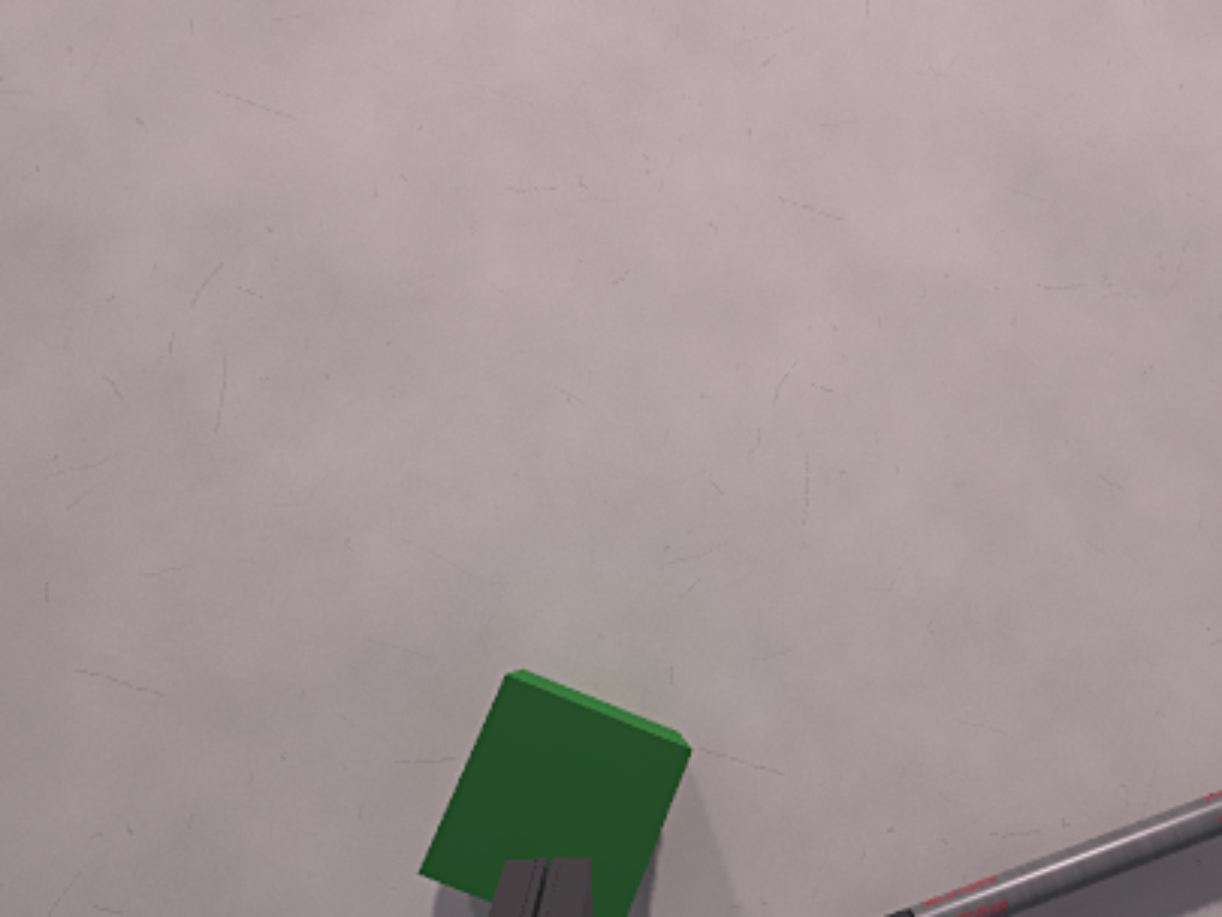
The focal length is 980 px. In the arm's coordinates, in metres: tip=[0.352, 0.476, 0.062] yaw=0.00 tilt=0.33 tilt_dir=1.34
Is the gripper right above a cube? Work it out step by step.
Cube: pixel (559, 794)
Spot straight below the gripper: (570, 809)
Error right in the picture ~ -0.003 m
Error up in the picture ~ 0.003 m
Picture right, in the arm's axes = (cos(yaw), sin(yaw)) = (cos(0.00), sin(0.00)) = (1.000, 0.000)
Picture up, in the arm's axes = (-sin(yaw), cos(yaw)) = (0.000, 1.000)
Move = error right * picture right + error up * picture up = -0.003 * (1.000, 0.000) + 0.003 * (0.000, 1.000) = (-0.003, 0.003) m
Goal = tip + move = (0.352, 0.476) + (-0.003, 0.003) = (0.349, 0.479) m
Distance to move = sqrt((-0.003)**2 + 0.003**2) = 0.004 m
Lined up (within 0.02 m)? 0.004 < 0.02, so yes
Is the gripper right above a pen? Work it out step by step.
Pen: pixel (1078, 867)
Spot straight below the gripper: (570, 809)
Error right in the picture ~ 0.127 m
Error up in the picture ~ -0.024 m
Picture right, in the arm's axes = (cos(yaw), sin(yaw)) = (cos(0.00), sin(0.00)) = (1.000, 0.000)
Picture up, in the arm's axes = (-sin(yaw), cos(yaw)) = (0.000, 1.000)
Move = error right * picture right + error up * picture up = 0.127 * (1.000, 0.000) + (-0.024) * (0.000, 1.000) = (0.127, -0.024) m
Goal = tip + move = (0.352, 0.476) + (0.127, -0.024) = (0.479, 0.452) m
Distance to move = sqrt(0.127**2 + (-0.024)**2) = 0.129 m
Lined up (within 0.02 m)? 0.129 >= 0.02, so no
